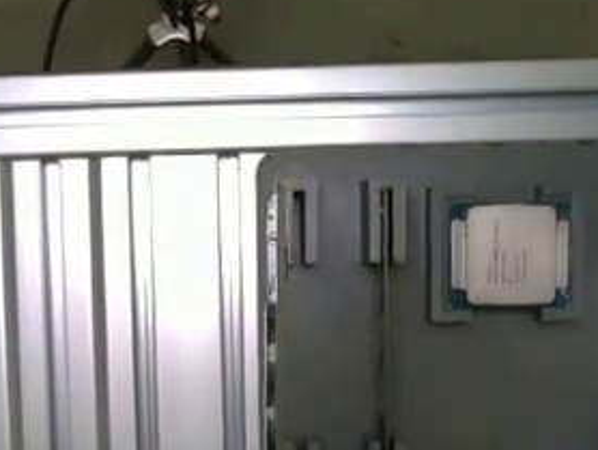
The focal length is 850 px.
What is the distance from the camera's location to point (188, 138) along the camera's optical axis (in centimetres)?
38.0

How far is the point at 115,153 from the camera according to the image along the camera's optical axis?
37.9cm

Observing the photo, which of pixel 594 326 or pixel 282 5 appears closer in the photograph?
pixel 594 326

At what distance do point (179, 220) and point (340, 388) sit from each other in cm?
10.3

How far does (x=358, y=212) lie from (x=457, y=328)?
66mm

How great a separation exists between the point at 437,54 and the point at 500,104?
89.6 cm

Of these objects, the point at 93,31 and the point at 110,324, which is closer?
the point at 110,324

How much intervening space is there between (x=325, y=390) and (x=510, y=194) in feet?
0.378

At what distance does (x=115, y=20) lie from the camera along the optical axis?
121.8 centimetres

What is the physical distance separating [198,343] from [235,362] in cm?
1.9

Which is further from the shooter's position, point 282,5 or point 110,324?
point 282,5

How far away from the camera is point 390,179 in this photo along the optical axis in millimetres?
355

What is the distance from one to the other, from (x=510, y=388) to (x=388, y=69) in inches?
5.87

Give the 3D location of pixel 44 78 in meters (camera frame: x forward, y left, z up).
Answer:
(0.375, 0.113, 0.065)

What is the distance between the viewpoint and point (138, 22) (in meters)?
1.219

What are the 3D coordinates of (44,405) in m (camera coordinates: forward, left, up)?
(0.368, 0.115, -0.082)

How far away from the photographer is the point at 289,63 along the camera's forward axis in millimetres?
1248

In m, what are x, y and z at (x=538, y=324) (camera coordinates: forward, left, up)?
(0.377, -0.103, -0.044)

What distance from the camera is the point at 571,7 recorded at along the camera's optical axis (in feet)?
4.228

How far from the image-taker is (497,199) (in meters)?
0.375

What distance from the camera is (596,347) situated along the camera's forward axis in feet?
1.244
